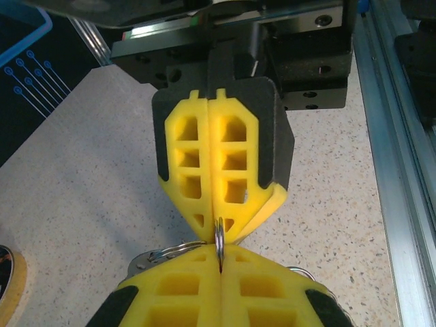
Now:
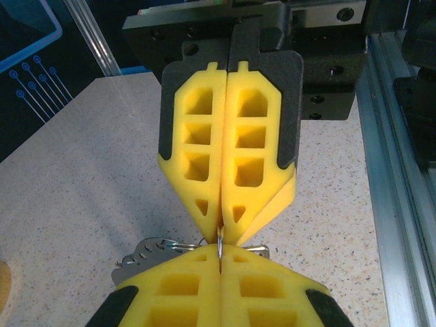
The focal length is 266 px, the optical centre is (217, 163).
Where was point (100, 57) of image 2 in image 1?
[94, 47]
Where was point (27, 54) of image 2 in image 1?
[20, 50]
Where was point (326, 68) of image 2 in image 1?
moved
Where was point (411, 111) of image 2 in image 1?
[414, 68]
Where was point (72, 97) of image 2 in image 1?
[70, 90]
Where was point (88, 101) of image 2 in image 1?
[86, 93]
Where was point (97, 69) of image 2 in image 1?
[92, 60]
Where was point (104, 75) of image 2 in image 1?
[100, 65]
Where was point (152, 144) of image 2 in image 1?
[151, 128]
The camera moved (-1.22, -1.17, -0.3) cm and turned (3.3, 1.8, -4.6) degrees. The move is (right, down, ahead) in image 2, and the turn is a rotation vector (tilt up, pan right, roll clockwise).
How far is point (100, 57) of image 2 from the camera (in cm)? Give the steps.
Same point in image 1: (94, 47)
Lens distortion: small
Without the rotation = (94, 47) rotated by (-3.3, -1.8, 4.6) degrees = (96, 54)
Parallax in x = 96 − 100 = -4 px, too small to triangulate
Depth by eye ≈ 79.2 cm
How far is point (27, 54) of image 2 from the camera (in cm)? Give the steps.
Same point in image 1: (20, 50)
Lens distortion: small
Without the rotation = (20, 50) rotated by (-3.3, -1.8, 4.6) degrees = (21, 50)
Parallax in x = 21 − 27 = -6 px, too small to triangulate
Depth by eye ≈ 61.6 cm
